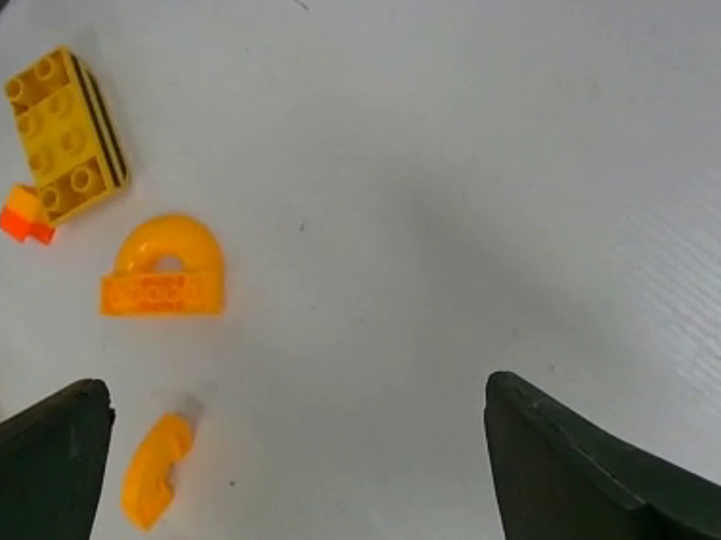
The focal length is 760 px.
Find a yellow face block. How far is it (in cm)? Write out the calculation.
Position in the image: (71, 140)
Opposite edges: (23, 148), (110, 119)
Apparent span = √((110 - 23)² + (148 - 119)²) = 92 px
Physical span ≈ 3.5 cm
Depth = focal length × physical span / apparent span = 760 × 3.5 / 92 = 28.9 cm
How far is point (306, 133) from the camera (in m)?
0.269
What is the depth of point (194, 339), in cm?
28.2
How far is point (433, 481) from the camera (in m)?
0.247
